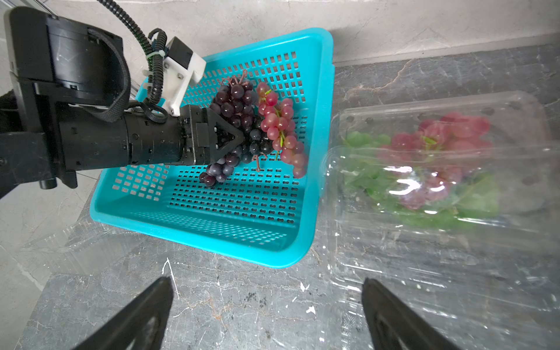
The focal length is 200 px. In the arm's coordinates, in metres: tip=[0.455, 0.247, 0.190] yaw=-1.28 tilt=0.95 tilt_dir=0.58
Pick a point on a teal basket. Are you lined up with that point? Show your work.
Teal basket: at (212, 233)
Going straight down, the gripper lands at: (323, 278)
Gap right in the image ≈ -0.104 m
Gap up in the image ≈ 0.042 m
Image right, in the arm's axes = (cos(yaw), sin(yaw)) = (cos(-1.28), sin(-1.28)) = (0.287, -0.958)
Image up, in the arm's axes = (-sin(yaw), cos(yaw)) = (0.958, 0.287)
Move = gap right × image right + gap up × image up = -0.104 × (0.287, -0.958) + 0.042 × (0.958, 0.287) = (0.010, 0.112) m
New position = tip + move = (0.455, 0.247) + (0.010, 0.112) = (0.465, 0.359) m
Length of the move = √(0.010² + 0.112²) = 0.112 m
Lined up (within 0.02 m)? 0.112 ≥ 0.02, so no
